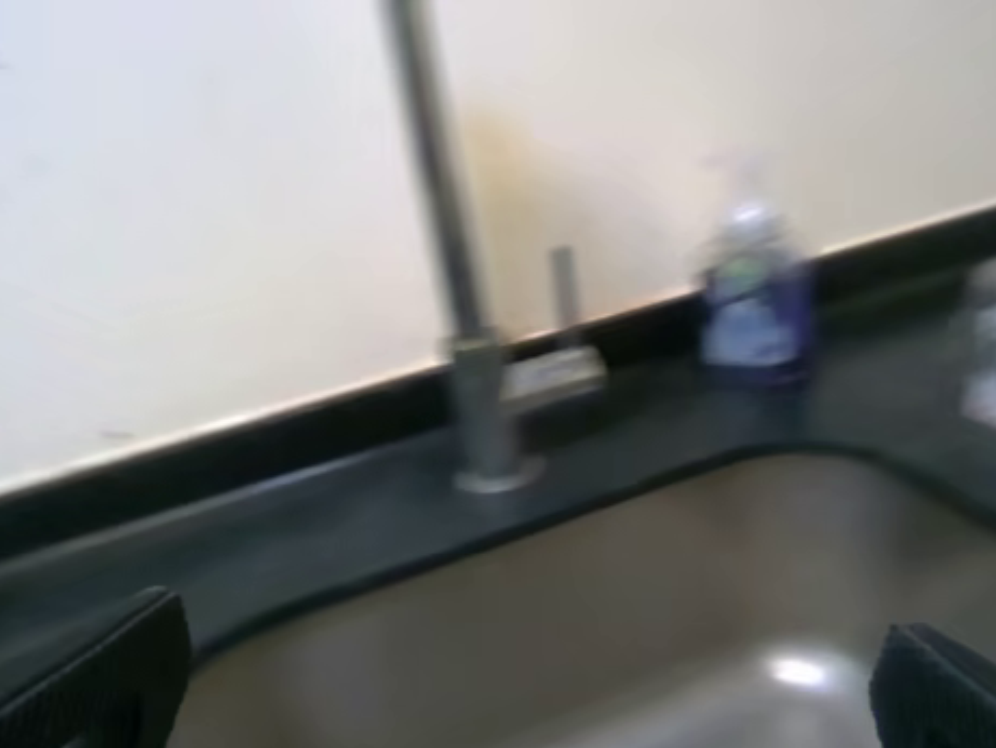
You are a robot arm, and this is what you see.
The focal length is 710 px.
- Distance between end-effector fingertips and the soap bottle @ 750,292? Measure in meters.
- about 0.425 m
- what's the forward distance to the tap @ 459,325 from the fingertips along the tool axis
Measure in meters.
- about 0.305 m
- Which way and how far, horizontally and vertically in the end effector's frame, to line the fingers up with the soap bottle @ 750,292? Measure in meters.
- 0.142 m right and 0.090 m down
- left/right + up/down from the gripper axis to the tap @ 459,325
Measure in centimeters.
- 4.7 cm left and 8.0 cm down
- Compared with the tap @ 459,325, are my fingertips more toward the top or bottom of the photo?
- bottom
